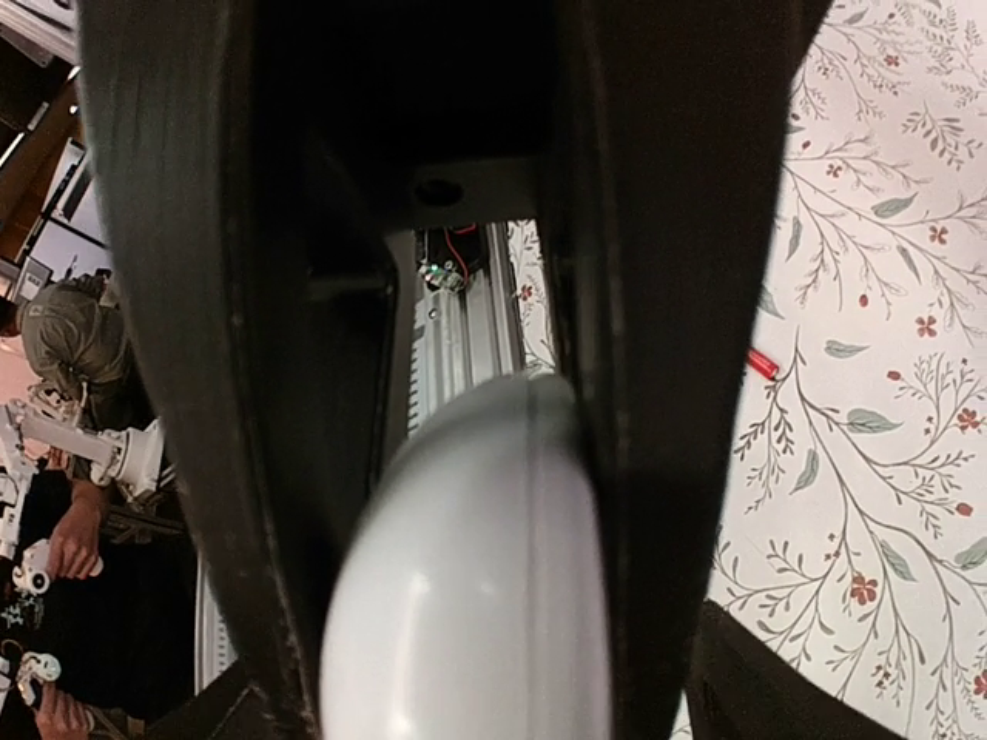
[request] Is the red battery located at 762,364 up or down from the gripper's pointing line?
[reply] down
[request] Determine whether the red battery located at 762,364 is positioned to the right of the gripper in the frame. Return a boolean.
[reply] true
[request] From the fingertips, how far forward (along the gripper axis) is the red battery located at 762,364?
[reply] 19.5 centimetres
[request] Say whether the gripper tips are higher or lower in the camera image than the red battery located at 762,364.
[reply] lower
